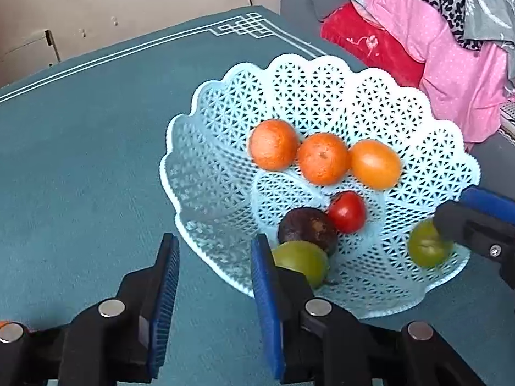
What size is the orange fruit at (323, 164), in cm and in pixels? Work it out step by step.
True size ≈ 3.6 cm
Endpoints: (323, 133), (323, 185)
Apparent size = 185 - 133 = 52 px
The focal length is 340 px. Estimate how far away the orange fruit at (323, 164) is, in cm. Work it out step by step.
Distance from the camera = focal length * true size / apparent size = 340 * 3.6 / 52 = 23.5 cm
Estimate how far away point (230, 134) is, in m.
0.263
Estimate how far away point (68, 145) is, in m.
0.303
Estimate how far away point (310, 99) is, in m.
0.281
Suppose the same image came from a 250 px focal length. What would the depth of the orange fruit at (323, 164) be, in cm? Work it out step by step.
Distance from the camera = focal length * true size / apparent size = 250 * 3.6 / 52 = 17.3 cm
